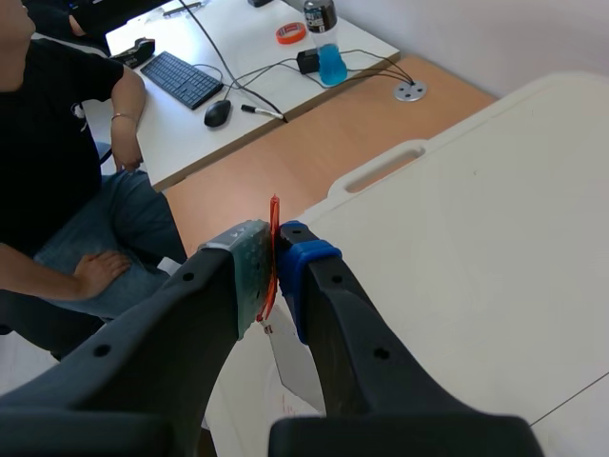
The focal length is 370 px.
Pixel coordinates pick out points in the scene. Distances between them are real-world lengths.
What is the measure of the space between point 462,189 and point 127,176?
106.5cm

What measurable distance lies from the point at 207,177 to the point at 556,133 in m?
0.676

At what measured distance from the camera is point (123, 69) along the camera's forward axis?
3.549 ft

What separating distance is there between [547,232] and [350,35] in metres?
0.899

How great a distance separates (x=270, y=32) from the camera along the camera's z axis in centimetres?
117.8

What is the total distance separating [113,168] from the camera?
1156mm

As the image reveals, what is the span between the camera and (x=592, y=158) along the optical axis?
364 mm

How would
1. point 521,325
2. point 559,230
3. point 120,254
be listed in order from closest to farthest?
point 521,325 < point 559,230 < point 120,254

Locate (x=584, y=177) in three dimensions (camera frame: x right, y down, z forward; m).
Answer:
(0.265, -0.047, 0.354)

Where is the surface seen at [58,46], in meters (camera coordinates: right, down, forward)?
(-0.641, -0.459, 0.935)

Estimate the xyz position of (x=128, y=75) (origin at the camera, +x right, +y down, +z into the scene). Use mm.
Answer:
(-534, -445, 1087)

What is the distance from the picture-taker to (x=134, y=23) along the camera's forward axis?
5.149 ft

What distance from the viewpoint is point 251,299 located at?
0.116m

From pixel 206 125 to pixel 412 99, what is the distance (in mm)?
507

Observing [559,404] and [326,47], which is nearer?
[559,404]

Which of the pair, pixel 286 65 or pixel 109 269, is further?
pixel 286 65

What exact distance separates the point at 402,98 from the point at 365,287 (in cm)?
61.9

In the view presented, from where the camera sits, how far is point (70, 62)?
3.117 ft

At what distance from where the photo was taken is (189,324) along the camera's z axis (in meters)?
0.081

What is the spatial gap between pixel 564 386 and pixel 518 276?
0.294ft

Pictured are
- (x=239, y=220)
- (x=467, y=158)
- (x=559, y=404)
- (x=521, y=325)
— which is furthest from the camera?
(x=239, y=220)

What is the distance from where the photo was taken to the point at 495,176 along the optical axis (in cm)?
38.1
